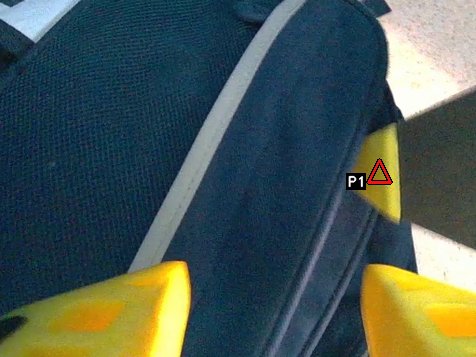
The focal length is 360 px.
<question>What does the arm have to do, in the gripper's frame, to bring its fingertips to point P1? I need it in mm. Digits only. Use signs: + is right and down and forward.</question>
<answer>(+39, -3, +52)</answer>
